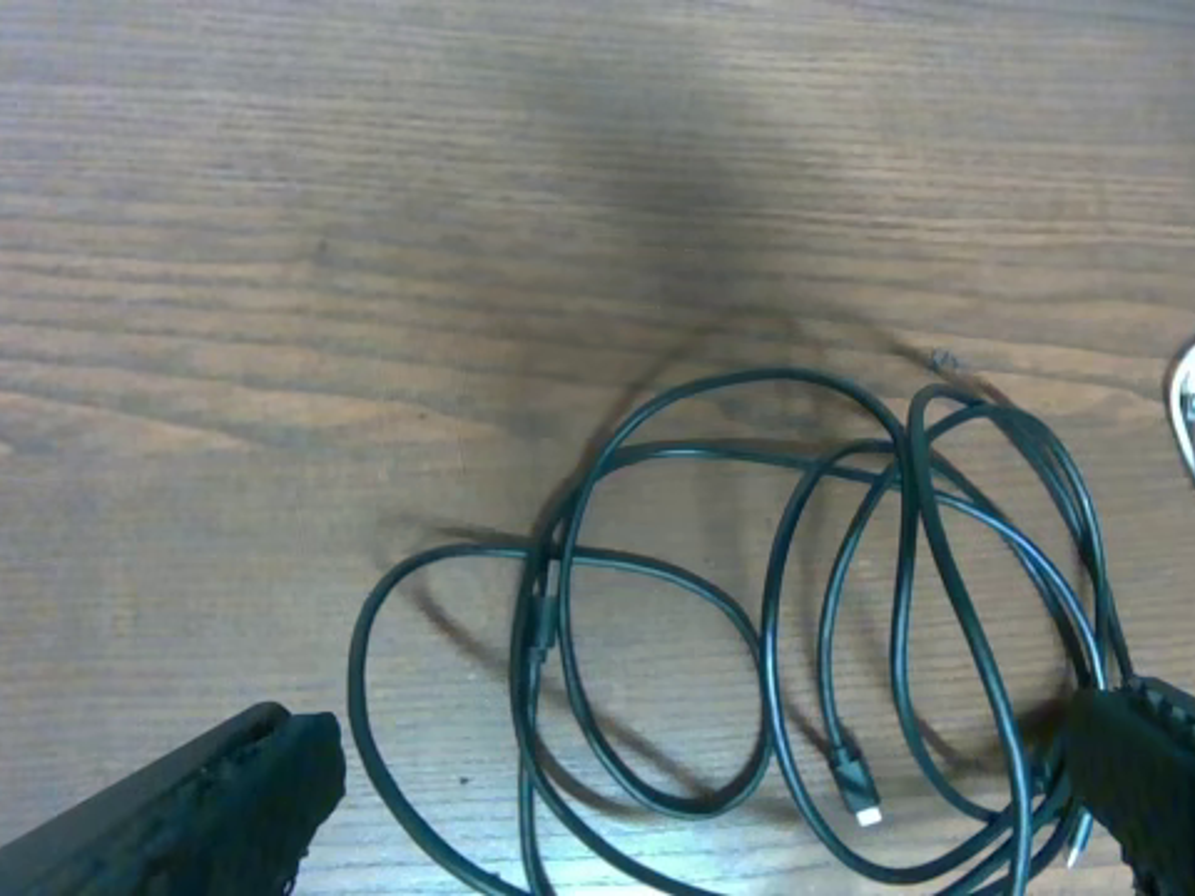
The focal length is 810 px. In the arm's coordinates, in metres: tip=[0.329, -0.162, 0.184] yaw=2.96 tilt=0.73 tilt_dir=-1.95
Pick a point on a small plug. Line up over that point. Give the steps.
Small plug: at (852, 772)
Spot straight below the gripper: (595, 686)
Error right in the picture ≈ 0.089 m
Error up in the picture ≈ -0.027 m
Picture right, in the arm's axes = (cos(yaw), sin(yaw)) = (cos(2.96), sin(2.96)) = (-0.984, 0.181)
Picture up, in the arm's axes = (-sin(yaw), cos(yaw)) = (-0.181, -0.984)
Move = error right × picture right + error up × picture up = 0.089 × (-0.984, 0.181) + (-0.027) × (-0.181, -0.984) = (-0.083, 0.043) m
Target = tip + move = (0.329, -0.162) + (-0.083, 0.043) = (0.246, -0.119) m
Length of the move = √((-0.083)² + 0.043²) = 0.093 m
Already lined up (within 0.02 m)? 0.093 ≥ 0.02, so no
